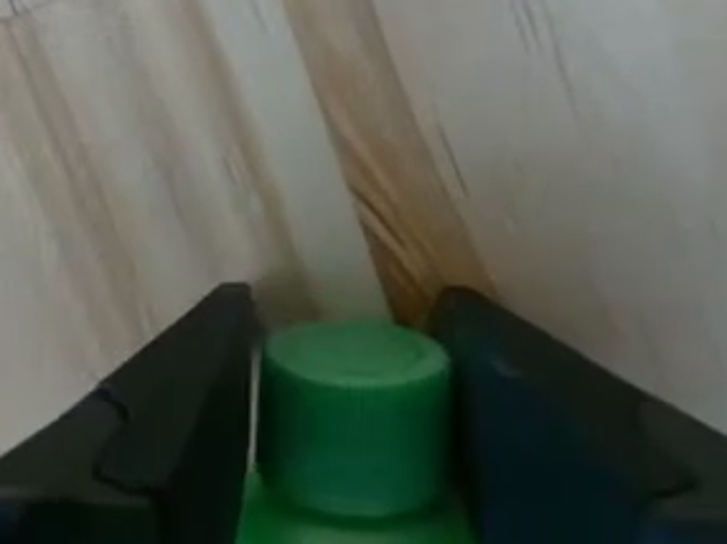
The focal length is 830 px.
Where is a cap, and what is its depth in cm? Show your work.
Pixel: (354, 374)
Opposite edges: (353, 324), (353, 514)
Span in the image = 514 − 324 = 190 px
True span ≈ 2.1 cm
Depth = focal length × true span / span in the image = 830 × 2.1 / 190 = 9.2 cm
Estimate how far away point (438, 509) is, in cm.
8.8
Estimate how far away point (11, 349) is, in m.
0.103
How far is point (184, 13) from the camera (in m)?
0.095
